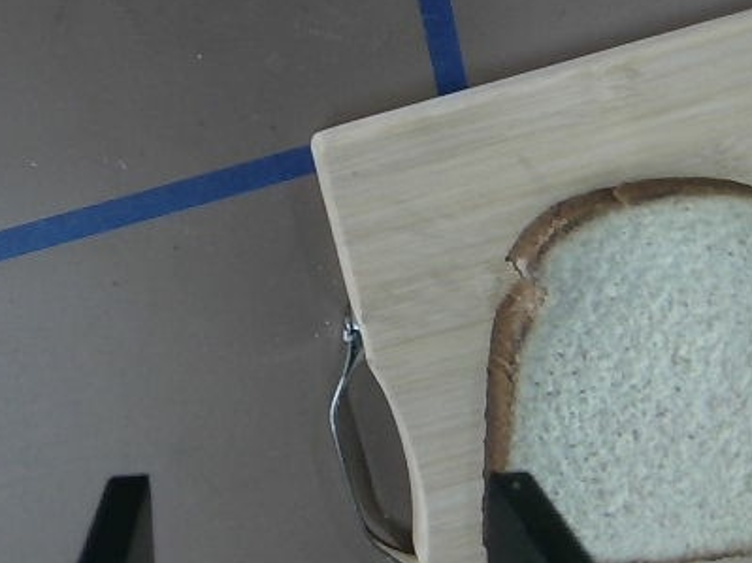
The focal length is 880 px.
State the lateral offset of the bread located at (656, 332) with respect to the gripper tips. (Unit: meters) 0.12 metres right
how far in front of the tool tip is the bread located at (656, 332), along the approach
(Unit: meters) 0.12 metres
